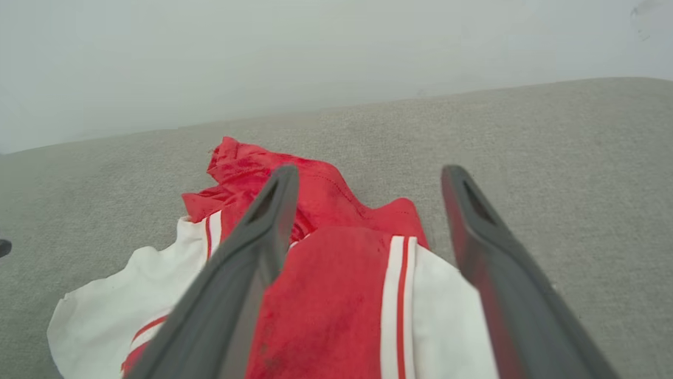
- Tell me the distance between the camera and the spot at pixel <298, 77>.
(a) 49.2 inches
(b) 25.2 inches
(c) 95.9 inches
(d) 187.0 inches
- b
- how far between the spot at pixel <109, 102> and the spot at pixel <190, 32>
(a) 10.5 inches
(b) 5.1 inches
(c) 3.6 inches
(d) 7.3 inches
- a
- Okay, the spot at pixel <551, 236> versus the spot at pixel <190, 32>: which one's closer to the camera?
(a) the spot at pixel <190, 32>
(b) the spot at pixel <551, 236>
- b
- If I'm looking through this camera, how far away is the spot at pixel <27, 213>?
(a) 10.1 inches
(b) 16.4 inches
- b
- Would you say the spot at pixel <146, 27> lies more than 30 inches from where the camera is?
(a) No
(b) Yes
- a
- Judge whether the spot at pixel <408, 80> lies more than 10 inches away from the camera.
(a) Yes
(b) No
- a
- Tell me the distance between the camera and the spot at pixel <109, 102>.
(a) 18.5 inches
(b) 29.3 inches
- b
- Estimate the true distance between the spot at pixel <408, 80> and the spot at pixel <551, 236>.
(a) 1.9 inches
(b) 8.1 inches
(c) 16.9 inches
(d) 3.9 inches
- c
